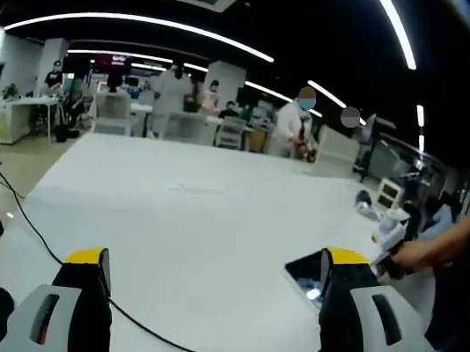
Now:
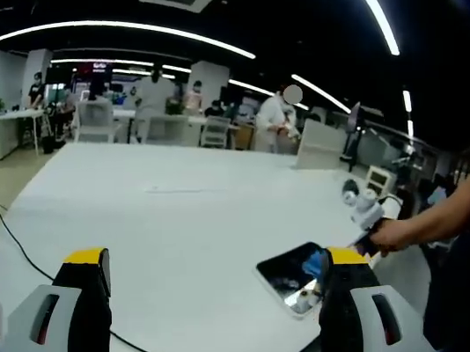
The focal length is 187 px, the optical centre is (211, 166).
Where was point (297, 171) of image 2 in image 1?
[311, 178]
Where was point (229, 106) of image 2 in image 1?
[244, 108]
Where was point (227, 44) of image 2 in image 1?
[246, 46]
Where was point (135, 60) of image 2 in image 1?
[152, 55]
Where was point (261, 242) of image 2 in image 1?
[284, 245]
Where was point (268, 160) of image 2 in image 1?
[284, 165]
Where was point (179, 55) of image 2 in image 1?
[197, 54]
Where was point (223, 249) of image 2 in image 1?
[249, 249]
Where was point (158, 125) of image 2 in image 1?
[175, 122]
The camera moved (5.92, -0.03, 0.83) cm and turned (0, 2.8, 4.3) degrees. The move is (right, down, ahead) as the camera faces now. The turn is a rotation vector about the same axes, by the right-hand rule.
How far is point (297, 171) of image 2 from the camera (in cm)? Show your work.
Match in image 1: (311, 178)
Lens distortion: too large to triangulate
Depth by eye ≈ 122.2 cm
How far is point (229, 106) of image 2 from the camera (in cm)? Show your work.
Match in image 1: (244, 108)
Lens distortion: small
Without the rotation = (244, 108) rotated by (0, -2.8, -4.3) degrees = (230, 106)
Disparity in x = 230 − 229 = 1 px, too small to triangulate
Depth by eye ≈ 433.2 cm
